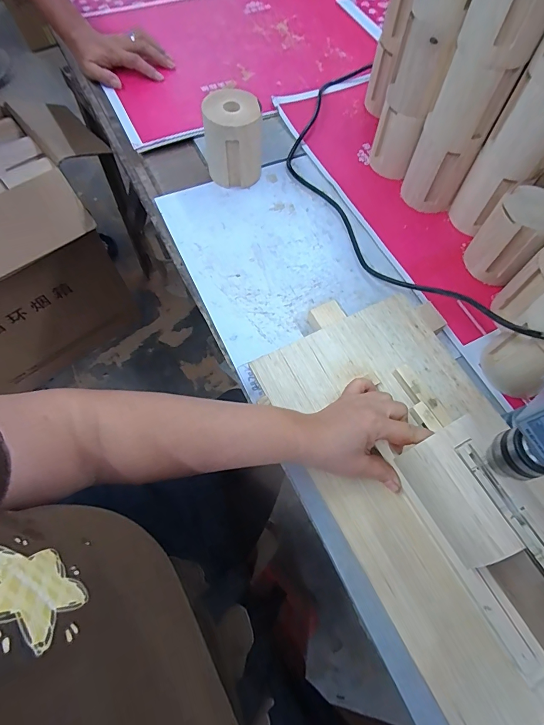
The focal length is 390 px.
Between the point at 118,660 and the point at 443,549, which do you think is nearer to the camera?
the point at 118,660

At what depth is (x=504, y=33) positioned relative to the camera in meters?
0.370

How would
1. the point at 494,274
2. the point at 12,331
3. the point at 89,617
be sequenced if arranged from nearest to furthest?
the point at 89,617 → the point at 494,274 → the point at 12,331

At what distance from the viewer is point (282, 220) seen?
55.8cm

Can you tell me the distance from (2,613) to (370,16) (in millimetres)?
1166

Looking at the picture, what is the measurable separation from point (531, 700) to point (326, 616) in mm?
719

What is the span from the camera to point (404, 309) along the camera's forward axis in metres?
0.464

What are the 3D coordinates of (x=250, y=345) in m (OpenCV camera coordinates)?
(-0.025, -0.021, 0.474)

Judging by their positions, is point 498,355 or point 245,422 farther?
point 498,355

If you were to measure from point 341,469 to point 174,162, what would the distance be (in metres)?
0.543

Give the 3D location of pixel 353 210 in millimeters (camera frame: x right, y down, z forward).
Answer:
(127, -235, 585)

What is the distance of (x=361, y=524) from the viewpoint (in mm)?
363

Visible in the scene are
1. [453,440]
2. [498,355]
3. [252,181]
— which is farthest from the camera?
[252,181]

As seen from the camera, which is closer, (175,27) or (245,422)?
(245,422)

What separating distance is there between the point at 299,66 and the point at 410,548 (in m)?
0.828

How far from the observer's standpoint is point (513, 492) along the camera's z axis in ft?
0.960

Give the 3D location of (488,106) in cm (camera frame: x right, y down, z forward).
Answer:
(25.1, -29.7, 43.3)

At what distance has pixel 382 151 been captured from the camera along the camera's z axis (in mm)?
583

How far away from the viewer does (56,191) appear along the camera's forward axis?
75.7 centimetres

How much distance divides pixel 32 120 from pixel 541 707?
3.884 feet

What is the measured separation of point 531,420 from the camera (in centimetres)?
20.6

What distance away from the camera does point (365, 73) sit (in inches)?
27.63

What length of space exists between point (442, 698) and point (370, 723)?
239mm
